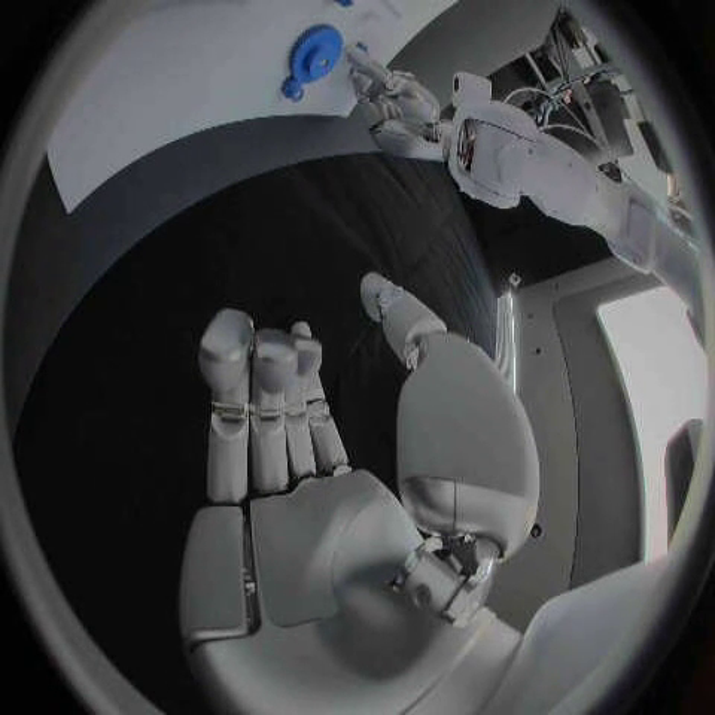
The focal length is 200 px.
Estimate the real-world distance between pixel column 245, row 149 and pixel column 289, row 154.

approximately 10.8 centimeters

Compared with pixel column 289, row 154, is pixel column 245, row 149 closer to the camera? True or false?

true

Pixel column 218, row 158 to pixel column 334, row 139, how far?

approximately 25.3 centimeters

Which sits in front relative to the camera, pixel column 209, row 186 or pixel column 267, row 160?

pixel column 209, row 186

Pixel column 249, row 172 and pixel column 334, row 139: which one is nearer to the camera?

pixel column 249, row 172

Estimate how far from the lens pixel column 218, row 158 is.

approximately 17.2 centimeters

